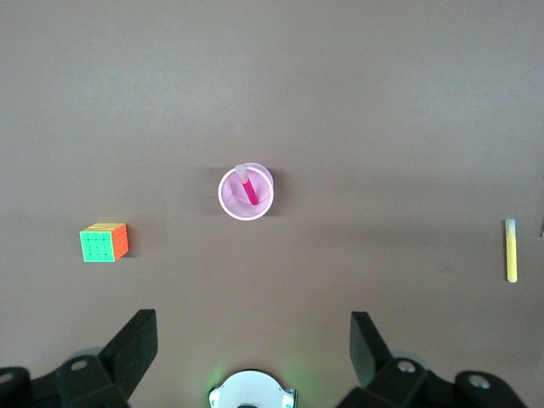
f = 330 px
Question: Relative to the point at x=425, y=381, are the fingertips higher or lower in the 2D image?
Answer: Higher.

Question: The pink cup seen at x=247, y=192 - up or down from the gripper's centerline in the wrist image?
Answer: Up.

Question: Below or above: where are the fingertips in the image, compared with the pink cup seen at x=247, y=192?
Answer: Below.

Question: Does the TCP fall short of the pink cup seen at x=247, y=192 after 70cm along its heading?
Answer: No.

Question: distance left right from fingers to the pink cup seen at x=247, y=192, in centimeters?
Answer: 3.6cm to the left.

